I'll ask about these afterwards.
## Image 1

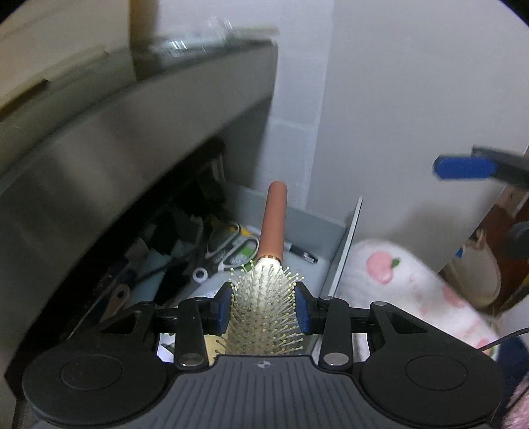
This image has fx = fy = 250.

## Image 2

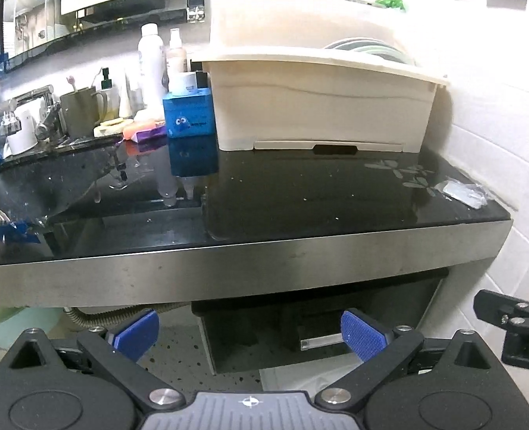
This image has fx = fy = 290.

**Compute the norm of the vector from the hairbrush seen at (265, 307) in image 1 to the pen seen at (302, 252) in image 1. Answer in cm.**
28.4 cm

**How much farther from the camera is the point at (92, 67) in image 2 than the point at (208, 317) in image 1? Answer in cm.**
48.7 cm

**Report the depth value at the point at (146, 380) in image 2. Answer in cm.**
6.1 cm

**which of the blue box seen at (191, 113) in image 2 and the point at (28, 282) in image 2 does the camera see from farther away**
The blue box seen at (191, 113) in image 2

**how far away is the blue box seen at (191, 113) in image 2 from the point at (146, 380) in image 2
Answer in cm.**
50.7 cm

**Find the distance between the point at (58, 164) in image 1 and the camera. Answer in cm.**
8.1 cm

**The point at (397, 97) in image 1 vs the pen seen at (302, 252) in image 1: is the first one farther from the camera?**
No

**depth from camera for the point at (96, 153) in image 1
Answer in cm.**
9.8 cm

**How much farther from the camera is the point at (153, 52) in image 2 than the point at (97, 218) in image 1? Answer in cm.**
44.4 cm

